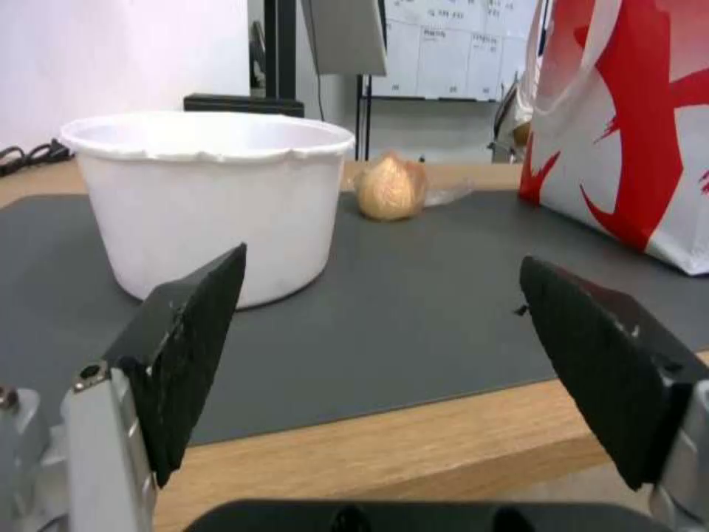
* **point [340, 32] to point [264, 195] depth separation:** 153.6 centimetres
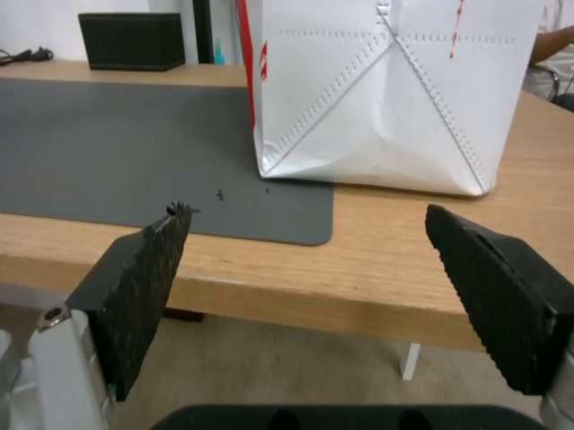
* **the black box at pixel [131, 42] to the bag at pixel [370, 89] depth separation:** 44.6 centimetres
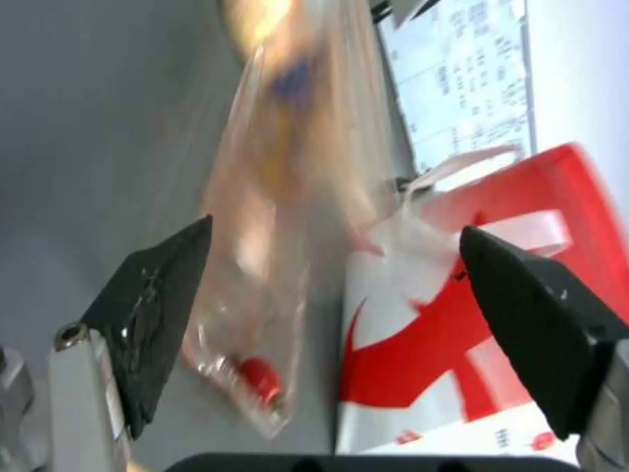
* **point [616, 83] to point [475, 199] depth separation:** 217.0 centimetres
